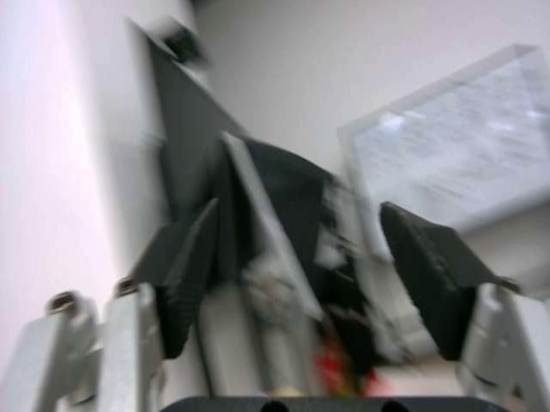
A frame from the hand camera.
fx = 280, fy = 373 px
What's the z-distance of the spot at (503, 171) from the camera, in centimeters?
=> 217.6cm
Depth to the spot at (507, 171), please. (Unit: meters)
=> 2.173m
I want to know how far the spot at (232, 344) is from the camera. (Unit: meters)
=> 1.133m
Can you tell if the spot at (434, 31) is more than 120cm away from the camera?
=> yes
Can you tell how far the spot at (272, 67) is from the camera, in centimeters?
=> 262.9cm
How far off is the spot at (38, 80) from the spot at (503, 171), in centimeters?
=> 283.0cm
